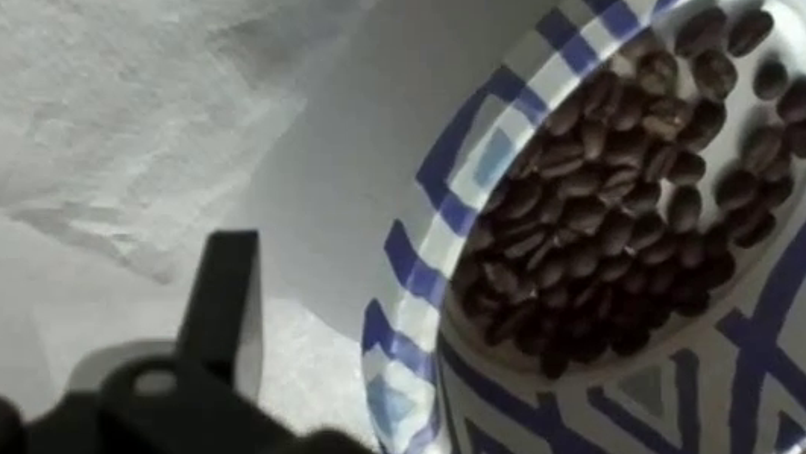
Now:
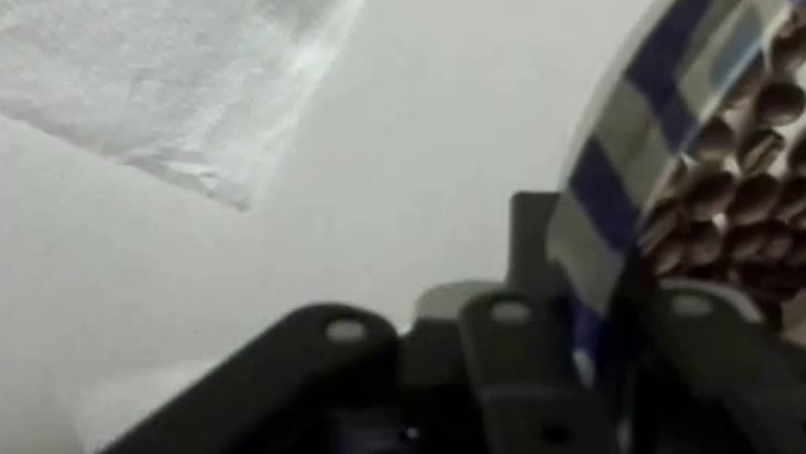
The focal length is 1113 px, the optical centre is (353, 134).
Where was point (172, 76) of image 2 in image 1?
[88, 115]
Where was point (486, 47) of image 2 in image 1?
hidden
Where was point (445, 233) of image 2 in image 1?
hidden
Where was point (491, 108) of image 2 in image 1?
hidden
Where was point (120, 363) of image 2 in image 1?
out of view
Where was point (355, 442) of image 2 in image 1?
on the gripper
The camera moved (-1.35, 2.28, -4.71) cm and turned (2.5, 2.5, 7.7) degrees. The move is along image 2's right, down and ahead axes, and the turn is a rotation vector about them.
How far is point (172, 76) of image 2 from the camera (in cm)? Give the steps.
Same point in image 1: (88, 115)
Lens distortion: small
Without the rotation = (88, 115) rotated by (-2.5, -2.5, -7.7) degrees = (39, 203)
Disparity in x = 39 − 172 = -133 px
Pixels from centre = 39 − 353 = -314 px
Depth = (focal length × move right − pixels from centre × move ahead) ÷ disparity = (1113 × (-1.35) − (-314) × (-4.71)) ÷ (-133) = (-1502.55 − 1478.94) ÷ (-133) = -2981.49 ÷ (-133) = 22.4 cm
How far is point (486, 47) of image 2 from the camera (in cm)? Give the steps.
Same point in image 1: hidden, so can't triangulate
Depth by eye ≈ 26.3 cm
